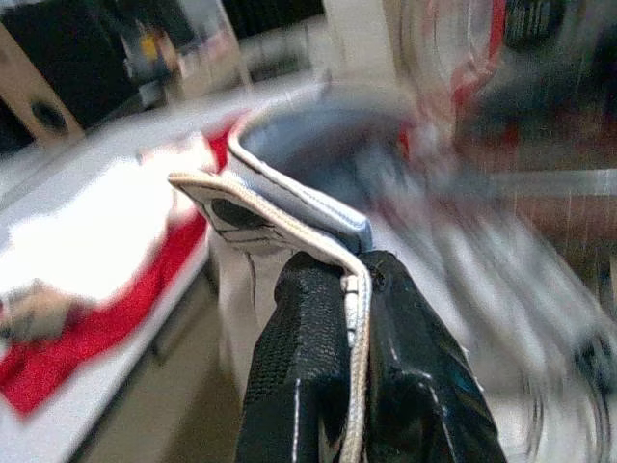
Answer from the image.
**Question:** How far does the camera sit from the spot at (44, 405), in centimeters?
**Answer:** 35.0 cm

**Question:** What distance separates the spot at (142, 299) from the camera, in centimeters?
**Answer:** 41.0 cm

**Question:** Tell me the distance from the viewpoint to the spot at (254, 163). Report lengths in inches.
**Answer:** 3.3 in

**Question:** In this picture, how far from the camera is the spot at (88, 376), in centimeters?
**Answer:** 36.0 cm

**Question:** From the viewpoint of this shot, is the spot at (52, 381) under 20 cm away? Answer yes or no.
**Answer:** no

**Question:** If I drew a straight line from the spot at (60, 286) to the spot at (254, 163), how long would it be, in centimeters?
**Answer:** 46.5 cm

